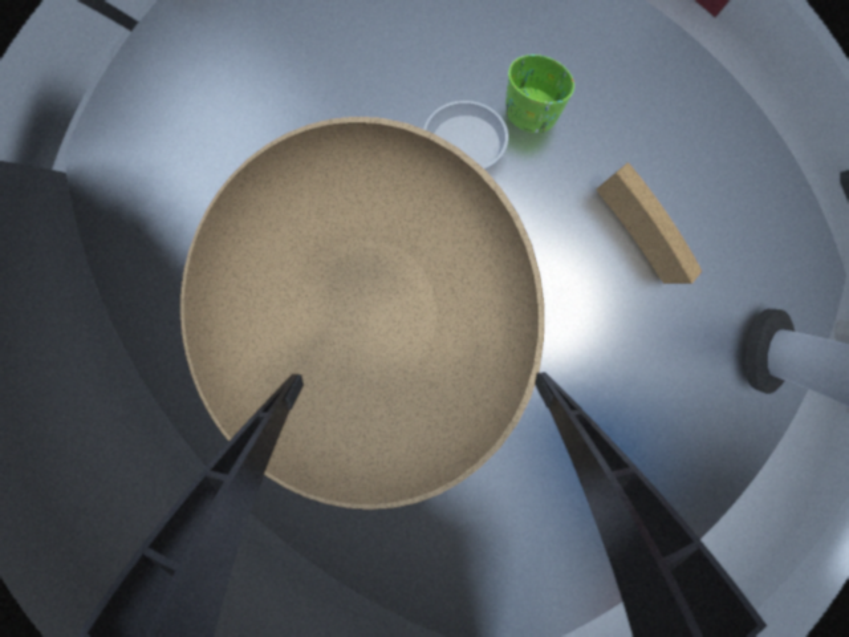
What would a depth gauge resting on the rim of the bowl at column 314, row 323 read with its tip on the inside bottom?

About 7.7 centimeters.

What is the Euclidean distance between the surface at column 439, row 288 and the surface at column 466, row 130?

About 12.8 centimeters.

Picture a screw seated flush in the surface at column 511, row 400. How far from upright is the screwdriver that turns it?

About 83°.

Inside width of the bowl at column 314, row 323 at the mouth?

About 23.0 centimeters.

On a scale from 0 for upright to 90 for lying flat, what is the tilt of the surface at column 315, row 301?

About 90°.

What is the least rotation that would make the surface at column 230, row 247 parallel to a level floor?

About 66°.

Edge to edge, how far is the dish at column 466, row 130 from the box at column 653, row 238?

About 7.7 centimeters.

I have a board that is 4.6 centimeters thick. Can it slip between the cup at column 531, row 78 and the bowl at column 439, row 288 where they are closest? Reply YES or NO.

YES.

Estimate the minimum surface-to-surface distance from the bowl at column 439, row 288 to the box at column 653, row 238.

About 9.5 centimeters.

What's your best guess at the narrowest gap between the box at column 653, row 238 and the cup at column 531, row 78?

About 5.9 centimeters.

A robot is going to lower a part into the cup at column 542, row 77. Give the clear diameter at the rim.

About 4.5 centimeters.

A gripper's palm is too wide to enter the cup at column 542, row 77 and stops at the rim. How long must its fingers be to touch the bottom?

About 4.3 centimeters.

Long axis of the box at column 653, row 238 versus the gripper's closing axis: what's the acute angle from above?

About 49°.

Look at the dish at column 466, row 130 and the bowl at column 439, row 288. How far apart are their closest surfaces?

About 2.6 centimeters.

